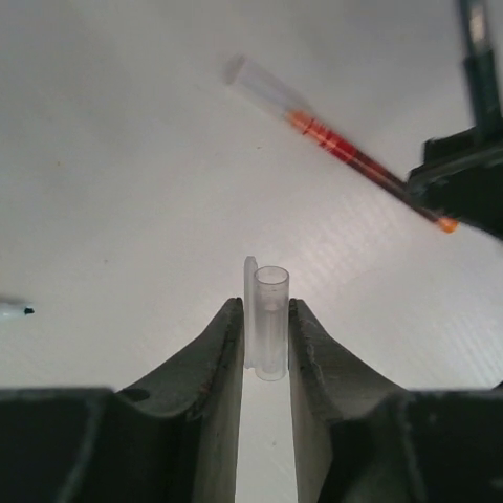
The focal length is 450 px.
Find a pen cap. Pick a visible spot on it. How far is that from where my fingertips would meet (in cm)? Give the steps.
Where the fingertips would meet: at (265, 307), depth ≈ 14.9 cm
Pen cap: at (250, 79), depth ≈ 21.0 cm
Ahead = object depth − fingertip depth = 21.0 − 14.9 = 6.1 cm
Right of the fingertips ≈ -0.8 cm
Down from the fingertips ≈ -9.9 cm
Straight-line distance = √(ahead² + right² + down²) = √(6.1² + (-0.8)² + (-9.9)²) = 11.7 cm
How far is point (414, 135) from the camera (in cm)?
23.7
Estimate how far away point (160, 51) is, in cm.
19.8
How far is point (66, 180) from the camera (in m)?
0.204
